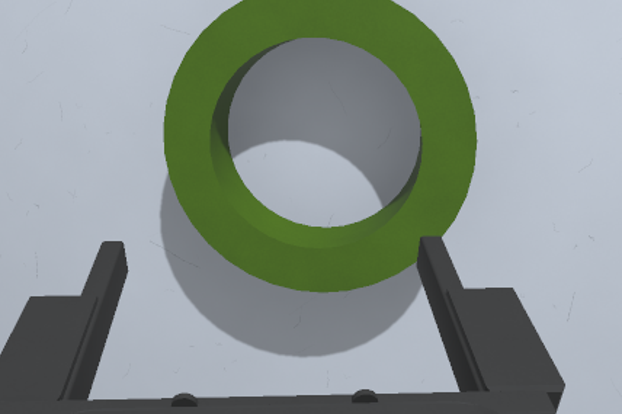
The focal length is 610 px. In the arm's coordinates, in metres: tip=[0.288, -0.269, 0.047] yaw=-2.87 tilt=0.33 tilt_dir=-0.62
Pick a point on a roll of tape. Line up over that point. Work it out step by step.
Roll of tape: at (278, 236)
Spot straight below the gripper: (310, 186)
Offset right in the picture ≈ -0.009 m
Offset up in the picture ≈ -0.014 m
Picture right, in the arm's axes = (cos(yaw), sin(yaw)) = (cos(-2.87), sin(-2.87)) = (-0.963, -0.268)
Picture up, in the arm's axes = (-sin(yaw), cos(yaw)) = (0.268, -0.963)
Move = offset right · picture right + offset up · picture up = -0.009 · (-0.963, -0.268) + (-0.014) · (0.268, -0.963) = (0.005, 0.016) m
Target = tip + move = (0.288, -0.269) + (0.005, 0.016) = (0.293, -0.253) m
Length of the move = √(0.005² + 0.016²) = 0.017 m
Lined up before moving (within 0.02 m)? 0.017 < 0.02, so yes
